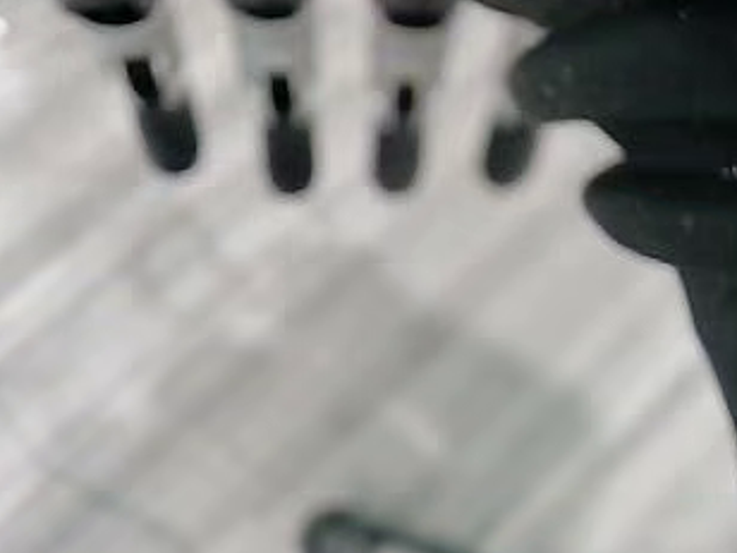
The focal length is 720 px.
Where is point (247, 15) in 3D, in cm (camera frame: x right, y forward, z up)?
(-2.0, 11.8, 4.1)

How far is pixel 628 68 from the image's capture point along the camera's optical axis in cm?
6.9

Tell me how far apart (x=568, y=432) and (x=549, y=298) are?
0.348ft

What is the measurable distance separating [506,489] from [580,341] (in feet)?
0.432

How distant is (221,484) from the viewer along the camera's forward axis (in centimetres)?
52.3

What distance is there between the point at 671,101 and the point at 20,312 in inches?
21.85

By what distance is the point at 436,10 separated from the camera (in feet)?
0.387

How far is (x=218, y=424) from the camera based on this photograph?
53.5 cm

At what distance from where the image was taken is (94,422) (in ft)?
1.713

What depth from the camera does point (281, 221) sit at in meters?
0.583

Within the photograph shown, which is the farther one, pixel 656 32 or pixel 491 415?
pixel 491 415

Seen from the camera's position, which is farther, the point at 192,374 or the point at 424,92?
the point at 192,374

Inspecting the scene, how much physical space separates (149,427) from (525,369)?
29.3 cm

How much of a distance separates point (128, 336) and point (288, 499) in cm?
17.4

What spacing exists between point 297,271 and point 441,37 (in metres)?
0.450

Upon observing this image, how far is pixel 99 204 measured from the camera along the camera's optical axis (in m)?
0.567

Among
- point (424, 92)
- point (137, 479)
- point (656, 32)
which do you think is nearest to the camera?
point (656, 32)

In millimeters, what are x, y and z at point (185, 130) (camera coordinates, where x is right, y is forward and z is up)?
(-45, 176, 35)

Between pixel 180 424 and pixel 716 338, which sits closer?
pixel 716 338

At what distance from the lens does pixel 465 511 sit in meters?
0.540

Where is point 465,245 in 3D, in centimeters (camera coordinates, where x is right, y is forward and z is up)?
(7.6, 59.5, 2.3)

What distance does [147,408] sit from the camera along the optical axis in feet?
1.741

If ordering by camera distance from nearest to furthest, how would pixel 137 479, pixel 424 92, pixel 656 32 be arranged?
1. pixel 656 32
2. pixel 424 92
3. pixel 137 479
